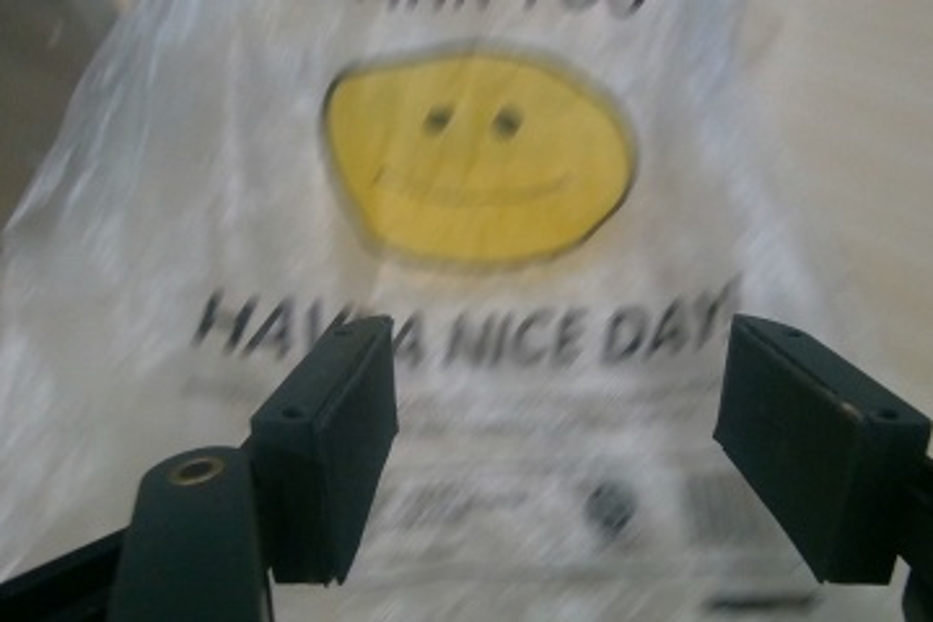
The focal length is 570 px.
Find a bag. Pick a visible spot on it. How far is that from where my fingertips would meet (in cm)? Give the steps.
Where the fingertips would meet: pixel (551, 343), depth ≈ 11.2 cm
Bag: pixel (478, 260), depth ≈ 16.1 cm
Forward = object depth − fingertip depth = 16.1 − 11.2 = 4.9 cm
Right of the fingertips ≈ -1.7 cm
Down from the fingertips ≈ -2.1 cm
Total distance = √(forward² + right² + down²) = √(4.9² + (-1.7)² + (-2.1)²) = 5.6 cm
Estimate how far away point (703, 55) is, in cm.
19.9
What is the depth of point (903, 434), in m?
0.07
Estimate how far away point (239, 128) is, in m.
0.18
